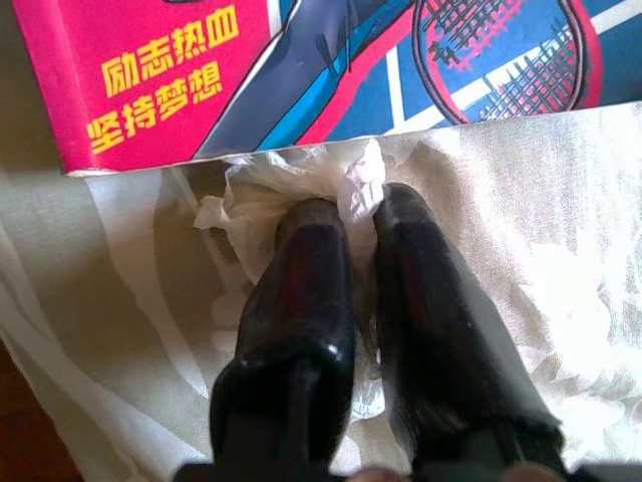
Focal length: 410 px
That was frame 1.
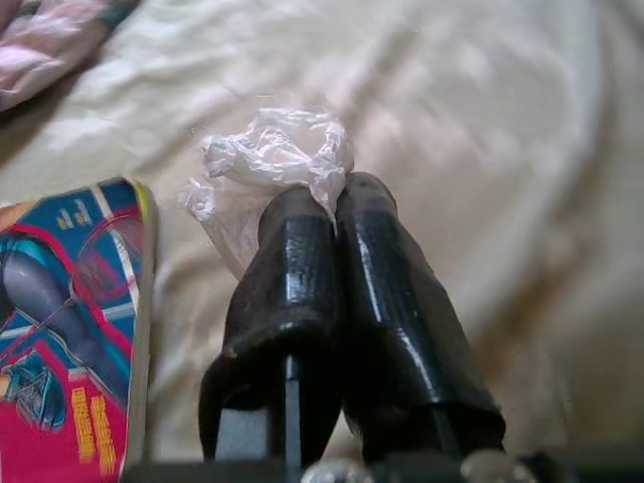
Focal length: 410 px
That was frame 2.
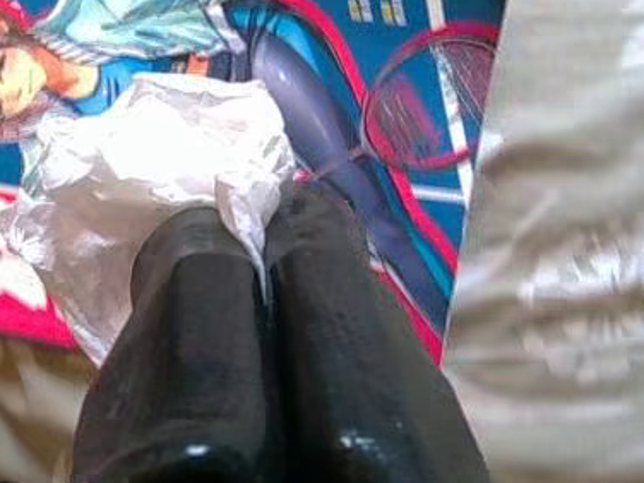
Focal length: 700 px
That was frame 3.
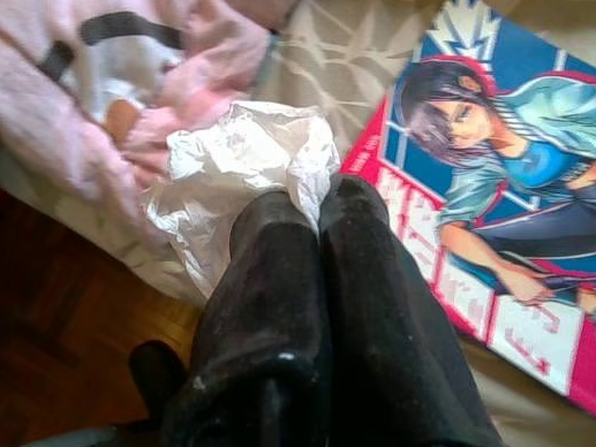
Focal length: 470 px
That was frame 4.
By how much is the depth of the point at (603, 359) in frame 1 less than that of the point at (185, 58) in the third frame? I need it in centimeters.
12.4 cm

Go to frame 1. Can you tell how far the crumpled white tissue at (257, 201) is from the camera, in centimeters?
Around 9.5 cm

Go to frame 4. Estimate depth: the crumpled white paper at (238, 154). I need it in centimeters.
Around 9.8 cm

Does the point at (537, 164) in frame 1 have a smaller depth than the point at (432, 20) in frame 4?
Yes

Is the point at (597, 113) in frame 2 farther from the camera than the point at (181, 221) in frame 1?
Yes

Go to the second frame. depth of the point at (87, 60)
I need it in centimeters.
Around 29.7 cm

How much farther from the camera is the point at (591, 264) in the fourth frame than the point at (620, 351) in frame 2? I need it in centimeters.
7.1 cm

